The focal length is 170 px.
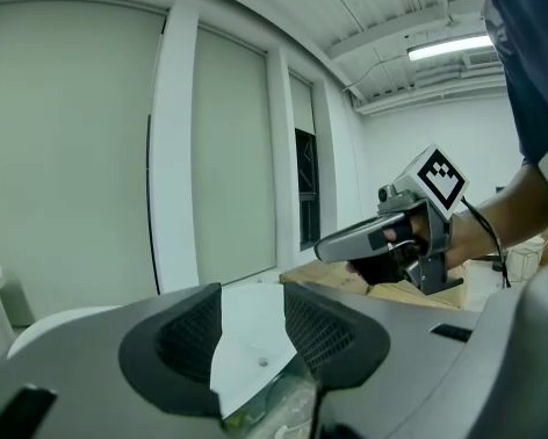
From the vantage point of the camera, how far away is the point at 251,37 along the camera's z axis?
3.547 ft

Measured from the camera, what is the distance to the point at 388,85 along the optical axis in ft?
7.325

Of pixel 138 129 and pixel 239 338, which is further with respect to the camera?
pixel 239 338

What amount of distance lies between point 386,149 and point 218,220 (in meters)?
3.067

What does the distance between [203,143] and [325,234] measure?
1692 millimetres

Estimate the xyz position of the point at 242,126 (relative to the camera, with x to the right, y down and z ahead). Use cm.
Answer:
(-23.1, -71.5, 121.1)

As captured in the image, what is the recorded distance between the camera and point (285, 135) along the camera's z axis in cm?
135.3

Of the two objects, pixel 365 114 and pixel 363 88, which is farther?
pixel 365 114

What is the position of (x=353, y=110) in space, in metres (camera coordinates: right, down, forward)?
(1.368, -1.748, 2.514)

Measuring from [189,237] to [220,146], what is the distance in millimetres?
651

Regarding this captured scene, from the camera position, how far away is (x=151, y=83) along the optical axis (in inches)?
27.77

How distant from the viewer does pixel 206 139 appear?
40.33 inches

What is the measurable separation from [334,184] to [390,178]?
5.093 feet

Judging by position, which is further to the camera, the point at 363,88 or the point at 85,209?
the point at 363,88

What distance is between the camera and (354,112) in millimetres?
2536

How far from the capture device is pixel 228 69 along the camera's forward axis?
1.067 m

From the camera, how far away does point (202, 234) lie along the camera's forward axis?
1066 mm

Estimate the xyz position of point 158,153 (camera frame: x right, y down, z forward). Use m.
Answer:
(-0.561, -0.317, 0.708)

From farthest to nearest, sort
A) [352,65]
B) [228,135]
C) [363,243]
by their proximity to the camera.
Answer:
[352,65], [228,135], [363,243]

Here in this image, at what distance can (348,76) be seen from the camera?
1.960 m

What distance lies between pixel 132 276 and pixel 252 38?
6.770ft

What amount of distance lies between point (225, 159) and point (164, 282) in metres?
0.866

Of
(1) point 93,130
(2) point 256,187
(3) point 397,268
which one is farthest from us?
(2) point 256,187
